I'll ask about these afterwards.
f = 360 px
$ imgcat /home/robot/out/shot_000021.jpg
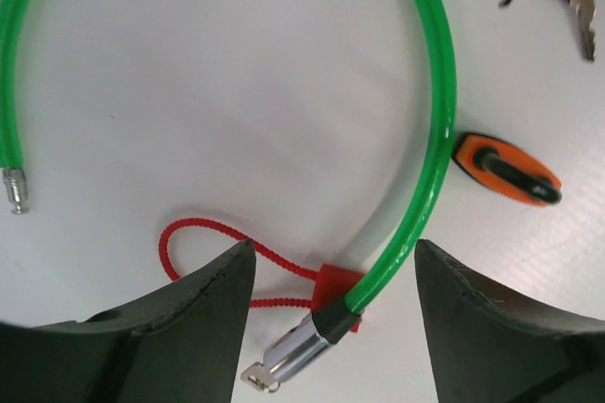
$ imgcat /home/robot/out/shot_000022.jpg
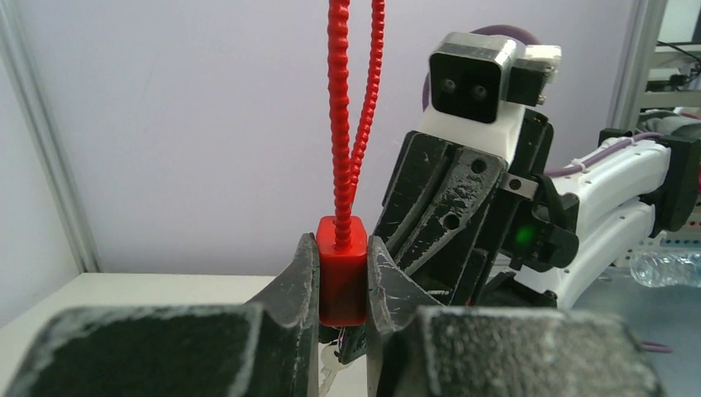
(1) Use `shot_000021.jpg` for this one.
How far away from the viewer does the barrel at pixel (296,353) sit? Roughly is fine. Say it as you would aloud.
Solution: Eight inches.
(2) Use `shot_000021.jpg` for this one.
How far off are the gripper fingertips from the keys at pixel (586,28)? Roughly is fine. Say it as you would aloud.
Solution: Six inches.
